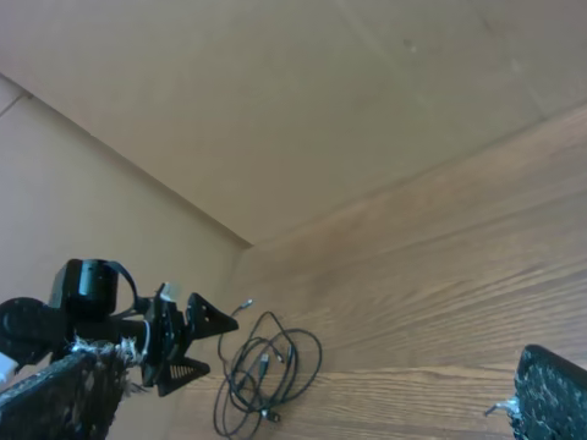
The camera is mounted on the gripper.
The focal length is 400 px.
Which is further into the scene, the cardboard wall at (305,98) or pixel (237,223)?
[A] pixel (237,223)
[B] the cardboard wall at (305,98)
A
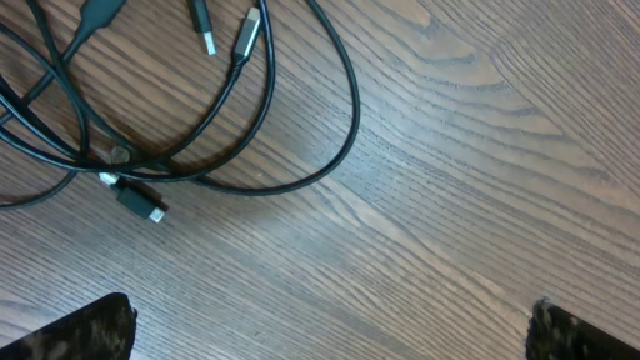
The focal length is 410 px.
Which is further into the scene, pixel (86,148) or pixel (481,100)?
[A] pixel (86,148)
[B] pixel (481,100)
B
